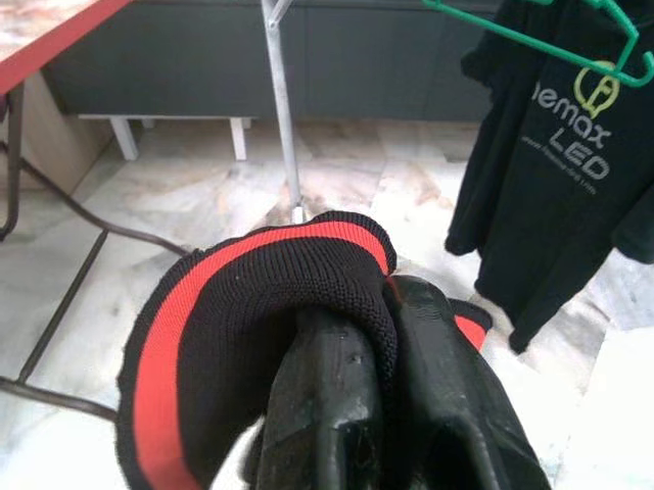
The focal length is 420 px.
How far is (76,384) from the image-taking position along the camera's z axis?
84.9 centimetres

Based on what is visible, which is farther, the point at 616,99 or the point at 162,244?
the point at 162,244

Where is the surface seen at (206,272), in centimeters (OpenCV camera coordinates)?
(-2.7, 0.6, 9.0)

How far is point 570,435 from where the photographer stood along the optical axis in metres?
0.835

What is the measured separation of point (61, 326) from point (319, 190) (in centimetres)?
79.1

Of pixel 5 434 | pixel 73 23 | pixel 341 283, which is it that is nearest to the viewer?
pixel 341 283

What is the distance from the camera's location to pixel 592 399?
88.4 centimetres

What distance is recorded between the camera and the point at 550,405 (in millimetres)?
871

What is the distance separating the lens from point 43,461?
76.0cm

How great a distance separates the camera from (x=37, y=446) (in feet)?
2.547

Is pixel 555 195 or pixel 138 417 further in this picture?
pixel 555 195

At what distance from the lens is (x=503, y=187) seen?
74.9cm

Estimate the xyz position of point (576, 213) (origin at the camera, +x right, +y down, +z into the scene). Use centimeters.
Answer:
(37.4, -4.6, 62.6)

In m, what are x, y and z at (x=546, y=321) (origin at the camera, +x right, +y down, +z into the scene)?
(0.413, 0.148, 0.791)

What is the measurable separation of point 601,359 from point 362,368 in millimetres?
1110

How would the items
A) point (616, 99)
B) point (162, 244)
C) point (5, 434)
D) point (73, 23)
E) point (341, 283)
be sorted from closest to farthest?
point (341, 283), point (73, 23), point (616, 99), point (5, 434), point (162, 244)

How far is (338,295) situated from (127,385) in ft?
0.172

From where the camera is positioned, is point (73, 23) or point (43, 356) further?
point (43, 356)

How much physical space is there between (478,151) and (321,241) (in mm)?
786

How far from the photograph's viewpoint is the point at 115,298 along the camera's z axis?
99.4cm

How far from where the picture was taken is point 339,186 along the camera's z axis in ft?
4.464

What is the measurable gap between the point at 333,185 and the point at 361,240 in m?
1.285

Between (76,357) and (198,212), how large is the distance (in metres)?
0.510
